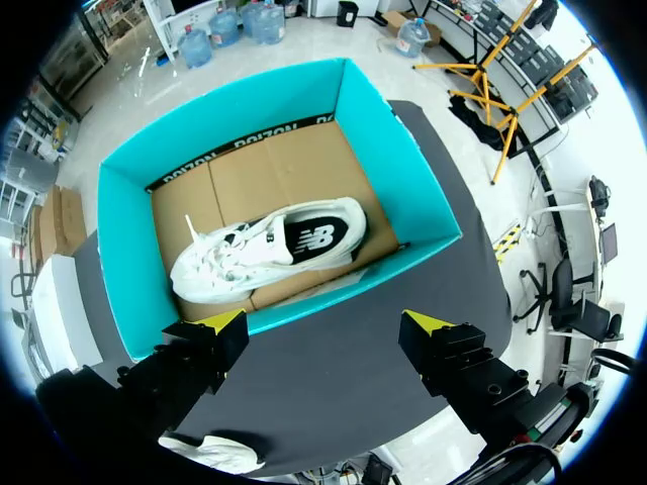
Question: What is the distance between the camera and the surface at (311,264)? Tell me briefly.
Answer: 0.233 metres, roughly.

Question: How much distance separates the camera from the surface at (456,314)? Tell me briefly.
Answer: The depth is 0.346 metres.

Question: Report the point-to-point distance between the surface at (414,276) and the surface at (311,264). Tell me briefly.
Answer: They're about 0.209 metres apart.

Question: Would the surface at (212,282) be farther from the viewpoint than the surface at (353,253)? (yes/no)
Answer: no

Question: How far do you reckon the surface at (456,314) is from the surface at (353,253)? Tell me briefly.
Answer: Around 0.251 metres, point to point.

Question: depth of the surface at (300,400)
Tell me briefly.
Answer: Its depth is about 0.294 metres.

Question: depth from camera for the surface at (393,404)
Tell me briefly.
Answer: Close to 0.307 metres.

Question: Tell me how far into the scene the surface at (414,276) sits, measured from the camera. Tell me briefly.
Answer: Looks like 0.347 metres.

